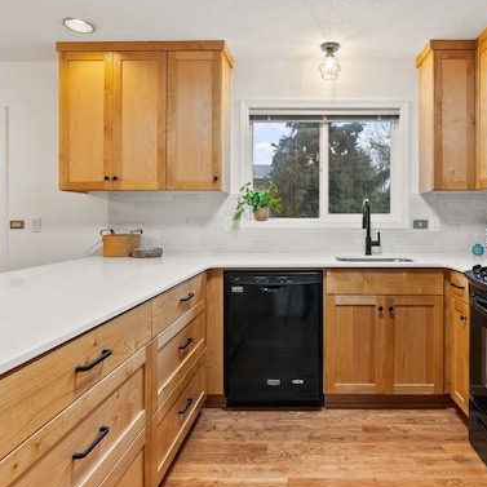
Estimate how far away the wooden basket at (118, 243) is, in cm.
286.5
